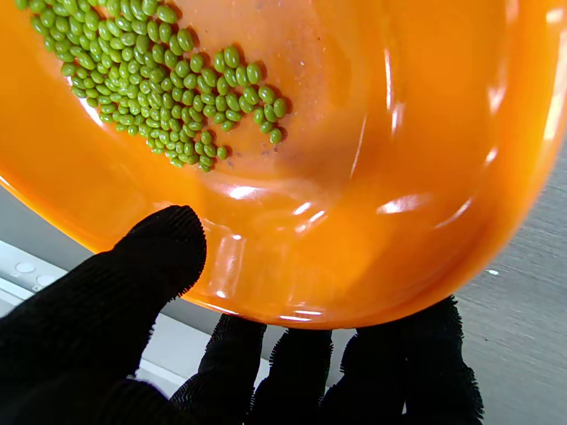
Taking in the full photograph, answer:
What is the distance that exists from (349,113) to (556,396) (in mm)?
227

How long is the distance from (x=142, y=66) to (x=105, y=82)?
0.080ft

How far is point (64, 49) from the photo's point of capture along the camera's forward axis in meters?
0.124

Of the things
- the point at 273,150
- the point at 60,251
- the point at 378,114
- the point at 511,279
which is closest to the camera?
the point at 378,114

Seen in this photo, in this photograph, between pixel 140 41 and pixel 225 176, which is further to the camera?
pixel 225 176

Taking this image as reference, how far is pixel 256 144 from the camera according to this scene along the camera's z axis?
0.407 ft

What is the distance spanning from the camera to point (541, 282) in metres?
0.137

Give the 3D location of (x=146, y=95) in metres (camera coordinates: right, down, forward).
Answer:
(-0.053, -0.045, 0.126)

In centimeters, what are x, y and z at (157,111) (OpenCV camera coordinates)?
(-5.0, -4.0, 12.9)

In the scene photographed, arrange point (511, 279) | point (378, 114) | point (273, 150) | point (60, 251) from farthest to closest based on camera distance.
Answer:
point (60, 251), point (511, 279), point (273, 150), point (378, 114)

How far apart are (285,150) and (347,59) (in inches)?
1.53

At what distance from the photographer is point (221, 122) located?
0.400 ft

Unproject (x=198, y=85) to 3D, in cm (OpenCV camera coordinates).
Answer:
(-3.0, -4.5, 11.6)

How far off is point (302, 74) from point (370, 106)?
0.023 metres

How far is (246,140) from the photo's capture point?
125 mm

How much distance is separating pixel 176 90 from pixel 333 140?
0.060 m

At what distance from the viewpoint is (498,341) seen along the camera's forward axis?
179mm

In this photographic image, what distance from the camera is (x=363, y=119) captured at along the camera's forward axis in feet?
0.328

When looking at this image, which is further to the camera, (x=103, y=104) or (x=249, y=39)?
(x=103, y=104)

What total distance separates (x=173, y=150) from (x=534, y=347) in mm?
208

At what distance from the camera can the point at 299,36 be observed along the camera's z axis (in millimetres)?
94

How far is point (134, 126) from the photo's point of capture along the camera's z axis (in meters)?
0.138
